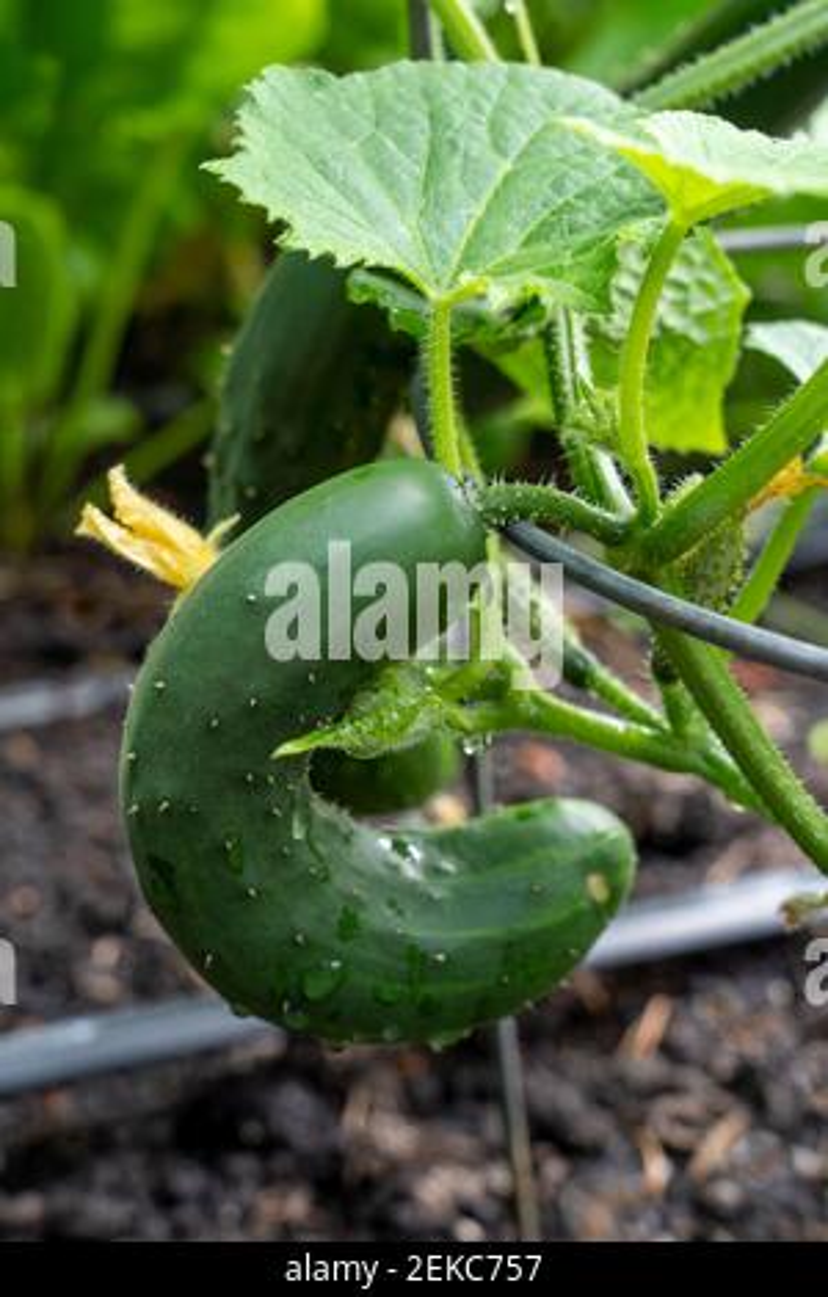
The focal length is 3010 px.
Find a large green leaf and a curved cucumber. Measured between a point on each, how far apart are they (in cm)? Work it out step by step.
Large green leaf: at (440, 175), depth ≈ 67.5 cm
Curved cucumber: at (304, 854), depth ≈ 69.2 cm
Offset across the image ≈ 15.6 cm
Depth offset = 69.2 - 67.5 = 1.7 cm
Total distance = sqrt(offset across the image^2 + depth offset^2) = sqrt(15.6^2 + 1.7^2) = 15.7 cm
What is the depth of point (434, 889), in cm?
73.9
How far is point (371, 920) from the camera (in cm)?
71.0
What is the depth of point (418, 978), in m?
0.717
